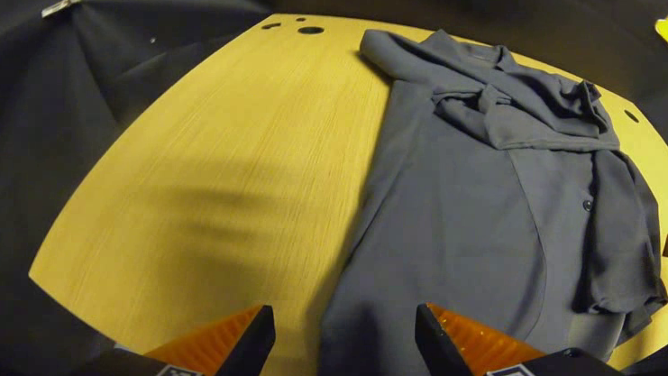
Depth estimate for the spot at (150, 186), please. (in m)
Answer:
Estimated at 0.241 meters.
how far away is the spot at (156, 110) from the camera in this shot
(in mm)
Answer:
Approximately 327 millimeters.
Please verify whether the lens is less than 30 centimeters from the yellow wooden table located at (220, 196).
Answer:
Yes.
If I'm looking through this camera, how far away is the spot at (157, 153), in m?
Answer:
The spot at (157, 153) sits about 0.271 meters away.
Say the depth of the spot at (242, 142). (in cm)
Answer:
28.4 centimeters or so.
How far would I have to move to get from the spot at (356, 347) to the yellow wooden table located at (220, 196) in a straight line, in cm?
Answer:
Estimated: 17.4 centimeters.
